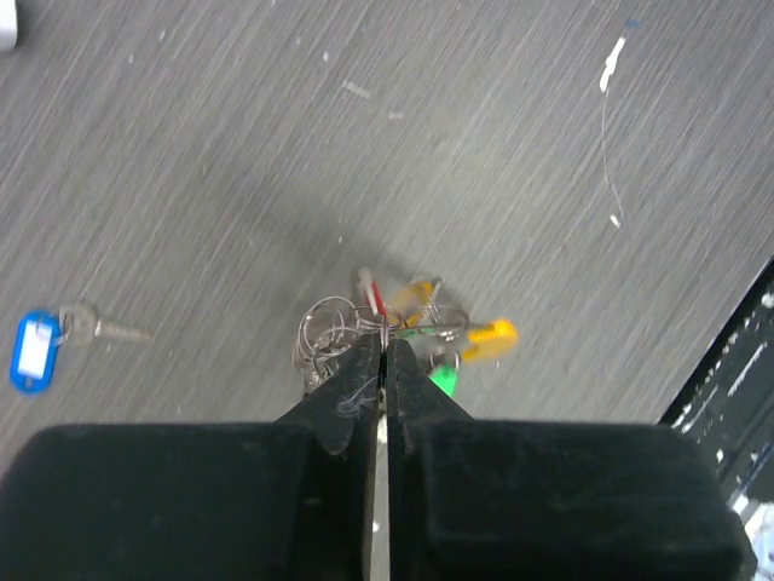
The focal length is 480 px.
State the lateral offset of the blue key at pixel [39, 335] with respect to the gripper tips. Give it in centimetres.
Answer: Should be 19.3 centimetres left.
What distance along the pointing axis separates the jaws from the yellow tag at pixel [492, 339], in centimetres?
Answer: I'd say 7.6 centimetres.
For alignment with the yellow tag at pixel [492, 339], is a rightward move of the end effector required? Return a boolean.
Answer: True
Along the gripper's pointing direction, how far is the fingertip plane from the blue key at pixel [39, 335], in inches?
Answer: Around 2.6 inches forward.
